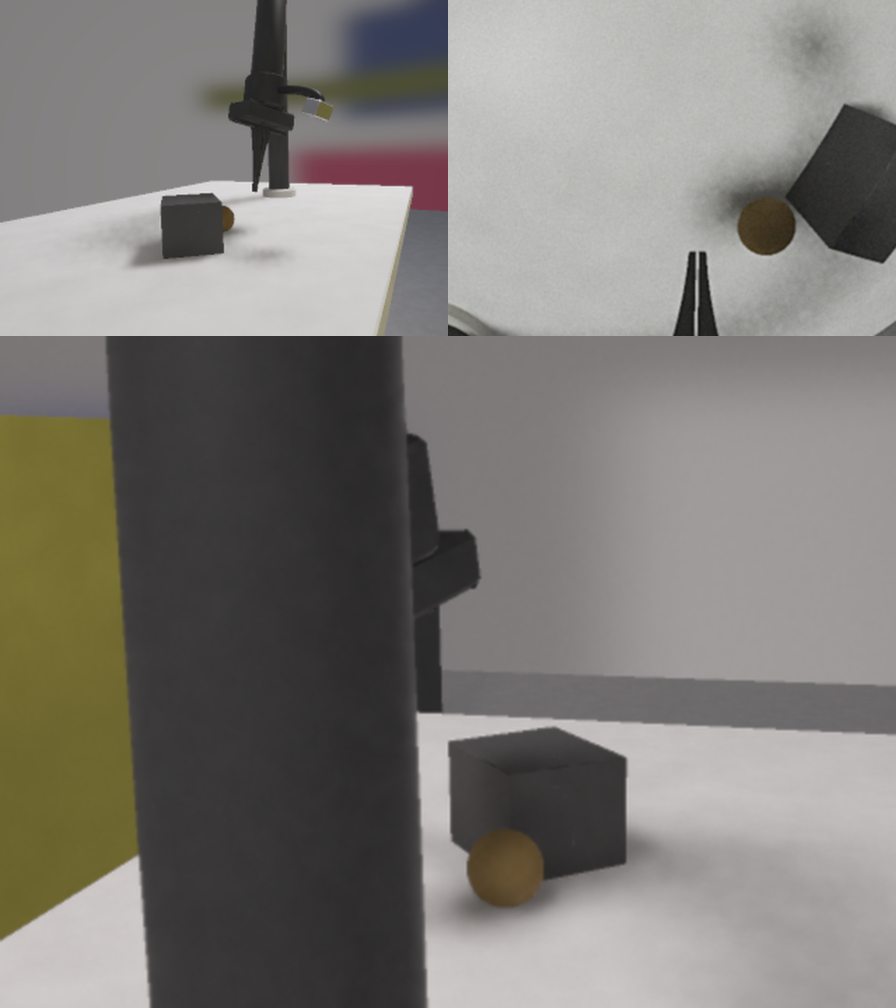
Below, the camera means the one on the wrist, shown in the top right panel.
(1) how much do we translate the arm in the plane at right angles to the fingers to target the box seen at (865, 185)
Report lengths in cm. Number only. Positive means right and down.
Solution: [10.1, -2.7]
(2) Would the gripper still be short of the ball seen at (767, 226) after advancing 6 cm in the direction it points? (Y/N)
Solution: N
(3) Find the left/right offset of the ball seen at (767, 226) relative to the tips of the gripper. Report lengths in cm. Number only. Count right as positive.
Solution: 4.4
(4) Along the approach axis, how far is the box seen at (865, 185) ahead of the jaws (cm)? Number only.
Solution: 1.9
